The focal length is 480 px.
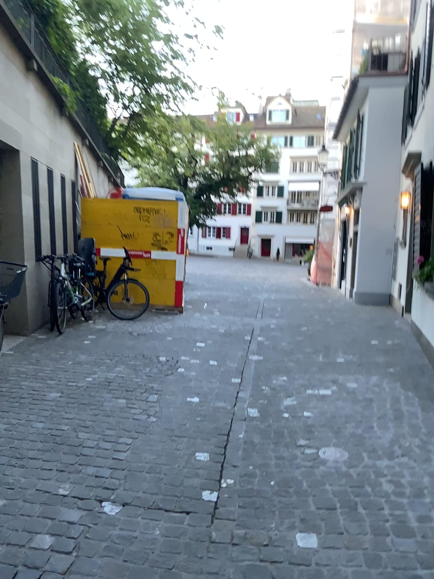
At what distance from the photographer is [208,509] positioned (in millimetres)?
2381

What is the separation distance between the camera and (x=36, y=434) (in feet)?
10.2

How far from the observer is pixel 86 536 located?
6.88 feet

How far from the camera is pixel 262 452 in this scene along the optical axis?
302 centimetres

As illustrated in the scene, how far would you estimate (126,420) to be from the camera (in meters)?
3.43

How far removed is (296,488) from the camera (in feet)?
8.44

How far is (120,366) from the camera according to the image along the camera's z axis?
4.85 m

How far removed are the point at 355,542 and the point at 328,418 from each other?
1.47m

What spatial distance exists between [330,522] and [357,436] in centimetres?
104

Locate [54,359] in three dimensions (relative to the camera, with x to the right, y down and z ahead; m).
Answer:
(-1.65, 0.78, 4.92)

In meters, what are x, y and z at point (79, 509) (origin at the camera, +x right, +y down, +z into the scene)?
(-0.65, 1.08, 2.30)

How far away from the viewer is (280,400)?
13.1ft

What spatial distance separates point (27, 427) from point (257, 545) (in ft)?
5.98

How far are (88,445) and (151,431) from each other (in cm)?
45

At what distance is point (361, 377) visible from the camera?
4500 millimetres

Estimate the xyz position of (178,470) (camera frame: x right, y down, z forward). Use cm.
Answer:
(-21, 107, 275)
